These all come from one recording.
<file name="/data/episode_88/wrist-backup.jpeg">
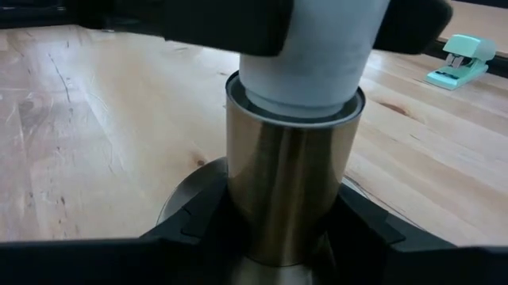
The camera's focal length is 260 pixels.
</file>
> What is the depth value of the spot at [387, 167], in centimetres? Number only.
17.2
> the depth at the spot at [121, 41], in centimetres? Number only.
32.9
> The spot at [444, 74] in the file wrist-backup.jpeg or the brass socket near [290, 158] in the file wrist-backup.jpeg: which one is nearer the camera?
brass socket near [290, 158] in the file wrist-backup.jpeg
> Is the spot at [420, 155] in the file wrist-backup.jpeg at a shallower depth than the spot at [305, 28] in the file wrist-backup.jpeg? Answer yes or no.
No
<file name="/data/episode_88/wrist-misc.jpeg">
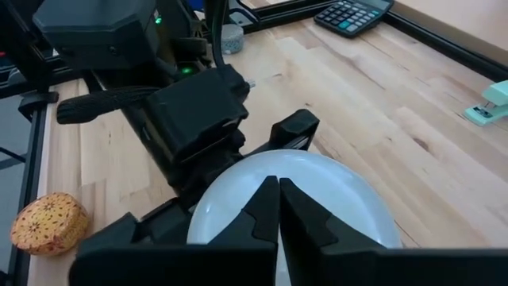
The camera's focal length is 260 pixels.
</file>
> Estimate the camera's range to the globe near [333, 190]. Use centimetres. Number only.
11.6
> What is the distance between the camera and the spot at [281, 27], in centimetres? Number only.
40.2
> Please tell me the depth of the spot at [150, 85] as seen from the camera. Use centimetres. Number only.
15.7
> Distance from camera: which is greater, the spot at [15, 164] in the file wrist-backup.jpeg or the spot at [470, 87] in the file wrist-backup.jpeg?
spot at [470, 87] in the file wrist-backup.jpeg
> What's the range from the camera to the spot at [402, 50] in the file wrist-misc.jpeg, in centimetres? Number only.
37.1
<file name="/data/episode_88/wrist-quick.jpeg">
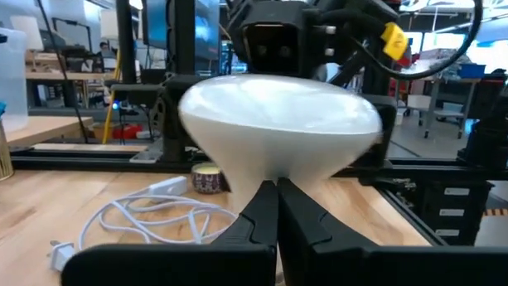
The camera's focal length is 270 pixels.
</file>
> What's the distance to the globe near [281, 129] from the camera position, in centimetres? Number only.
10.1
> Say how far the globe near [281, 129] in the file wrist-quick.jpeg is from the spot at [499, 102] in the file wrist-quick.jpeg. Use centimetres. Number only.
57.5
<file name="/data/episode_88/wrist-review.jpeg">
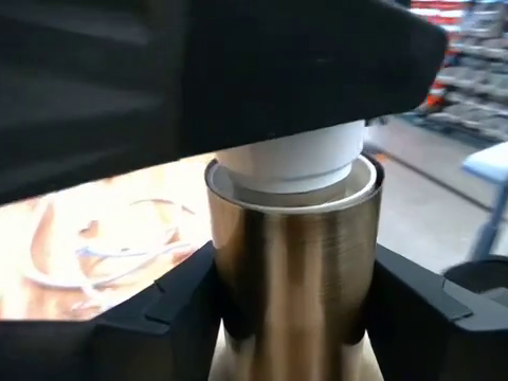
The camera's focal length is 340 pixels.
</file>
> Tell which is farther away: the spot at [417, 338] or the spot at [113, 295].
spot at [113, 295]
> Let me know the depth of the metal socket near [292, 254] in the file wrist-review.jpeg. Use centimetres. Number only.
6.9
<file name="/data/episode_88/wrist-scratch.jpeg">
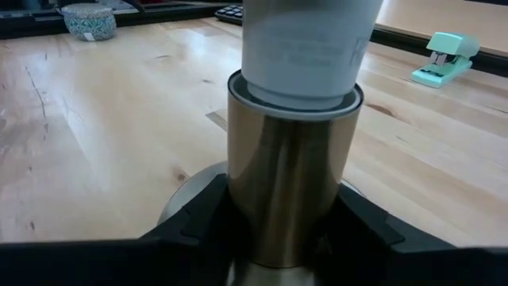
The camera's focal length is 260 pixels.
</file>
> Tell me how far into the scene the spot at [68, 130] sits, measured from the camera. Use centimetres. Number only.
18.8
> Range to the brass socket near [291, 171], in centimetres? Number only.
6.8
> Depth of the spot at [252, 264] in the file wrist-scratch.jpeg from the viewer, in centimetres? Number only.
9.2
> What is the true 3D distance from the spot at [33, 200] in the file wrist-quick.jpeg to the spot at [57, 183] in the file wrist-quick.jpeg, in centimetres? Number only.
6.5
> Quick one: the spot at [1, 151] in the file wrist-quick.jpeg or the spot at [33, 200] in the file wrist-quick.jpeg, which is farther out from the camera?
spot at [1, 151] in the file wrist-quick.jpeg
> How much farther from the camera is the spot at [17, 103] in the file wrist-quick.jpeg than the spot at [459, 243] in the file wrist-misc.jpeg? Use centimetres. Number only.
52.7
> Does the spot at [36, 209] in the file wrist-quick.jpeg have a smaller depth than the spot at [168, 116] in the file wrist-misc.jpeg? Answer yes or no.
No
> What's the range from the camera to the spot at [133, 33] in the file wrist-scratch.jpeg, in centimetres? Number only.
39.2
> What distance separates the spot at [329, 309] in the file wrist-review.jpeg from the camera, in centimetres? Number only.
7.5
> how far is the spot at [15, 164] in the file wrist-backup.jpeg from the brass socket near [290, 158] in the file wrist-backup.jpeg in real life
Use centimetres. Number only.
17.2
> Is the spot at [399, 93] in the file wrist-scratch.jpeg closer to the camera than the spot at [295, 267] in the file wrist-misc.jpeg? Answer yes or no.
No
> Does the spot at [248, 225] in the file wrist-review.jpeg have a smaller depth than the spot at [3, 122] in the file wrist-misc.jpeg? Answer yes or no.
Yes
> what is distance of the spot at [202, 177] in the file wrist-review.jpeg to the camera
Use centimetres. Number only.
41.5
